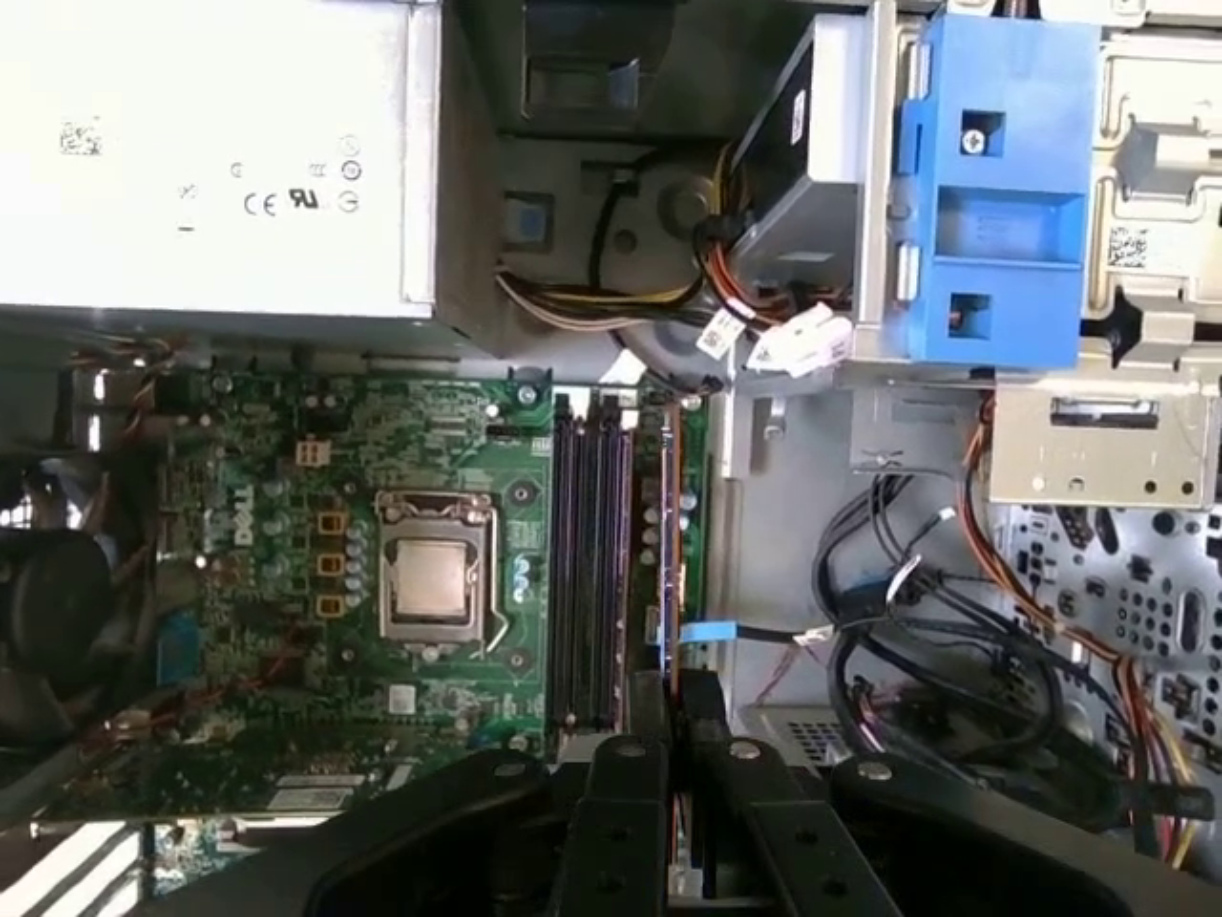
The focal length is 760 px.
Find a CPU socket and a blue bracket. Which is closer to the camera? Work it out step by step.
CPU socket: pixel (440, 539), depth ≈ 33.1 cm
Blue bracket: pixel (999, 134), depth ≈ 18.0 cm
Compare the depths: 18.0 < 33.1
Closer to the camera: blue bracket
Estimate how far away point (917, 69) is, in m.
0.182
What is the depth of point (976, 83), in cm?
17.7
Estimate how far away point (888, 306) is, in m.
0.190
